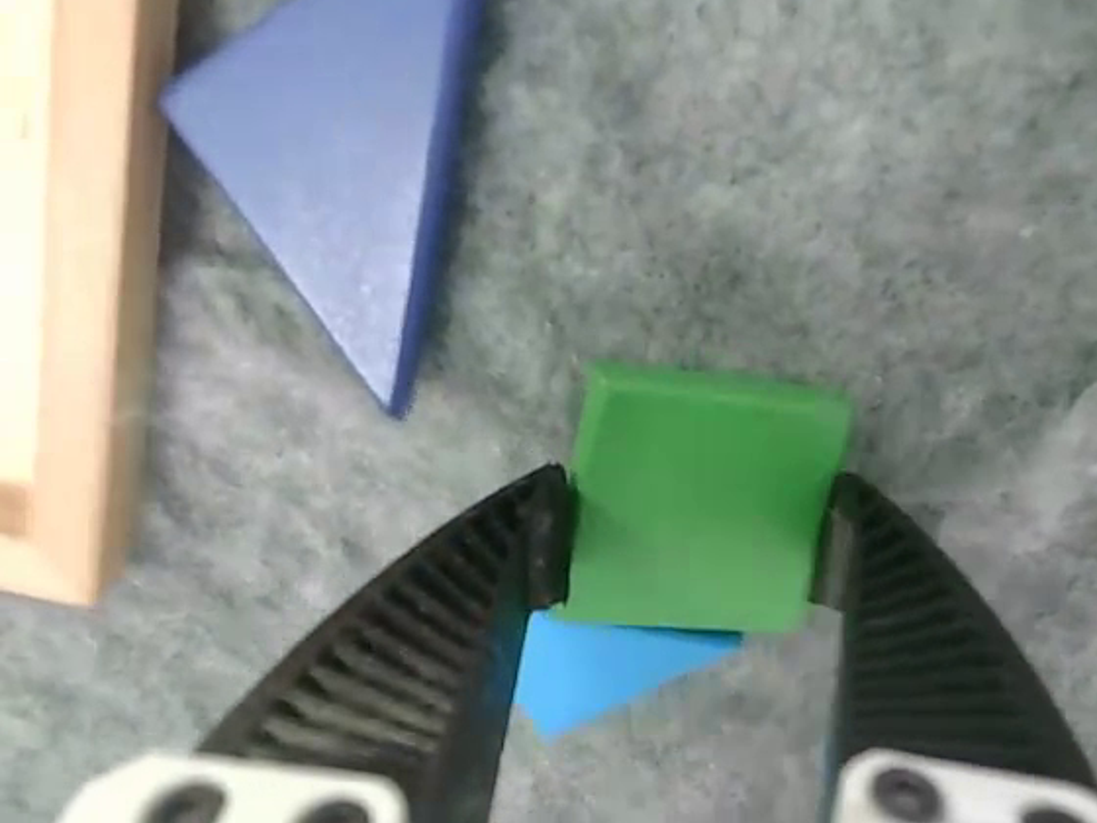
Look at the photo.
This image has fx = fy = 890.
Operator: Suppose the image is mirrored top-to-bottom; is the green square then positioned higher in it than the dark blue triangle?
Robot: Yes
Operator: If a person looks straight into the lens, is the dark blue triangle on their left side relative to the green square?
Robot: No
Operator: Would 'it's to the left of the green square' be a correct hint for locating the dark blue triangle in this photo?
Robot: Yes
